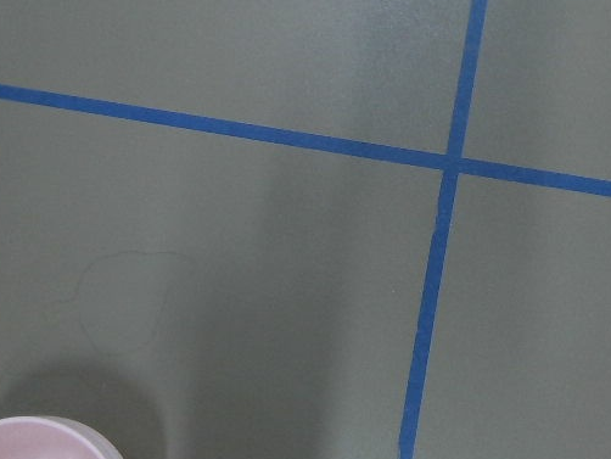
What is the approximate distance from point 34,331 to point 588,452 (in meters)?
0.36

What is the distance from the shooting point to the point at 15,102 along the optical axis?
15.41 inches

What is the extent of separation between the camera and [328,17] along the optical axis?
37.8 cm

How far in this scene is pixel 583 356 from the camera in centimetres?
34.4

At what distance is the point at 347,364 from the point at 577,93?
9.01 inches

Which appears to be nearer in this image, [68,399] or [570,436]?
[570,436]

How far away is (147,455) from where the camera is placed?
0.36m

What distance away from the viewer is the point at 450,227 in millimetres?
359

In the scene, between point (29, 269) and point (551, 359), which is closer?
point (551, 359)

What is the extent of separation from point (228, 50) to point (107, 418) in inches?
10.08

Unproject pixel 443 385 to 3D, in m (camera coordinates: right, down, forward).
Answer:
(0.086, 0.097, 0.349)

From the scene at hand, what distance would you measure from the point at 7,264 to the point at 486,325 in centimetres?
31.8

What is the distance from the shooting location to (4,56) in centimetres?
39.5

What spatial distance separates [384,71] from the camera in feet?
1.22

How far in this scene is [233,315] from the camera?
14.37 inches

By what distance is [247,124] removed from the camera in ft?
1.23

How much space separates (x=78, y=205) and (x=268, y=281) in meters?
0.14

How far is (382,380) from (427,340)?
0.125ft

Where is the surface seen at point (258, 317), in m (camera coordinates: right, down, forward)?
(-0.030, 0.057, 0.364)

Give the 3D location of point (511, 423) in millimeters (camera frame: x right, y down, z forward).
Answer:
(127, 119, 344)
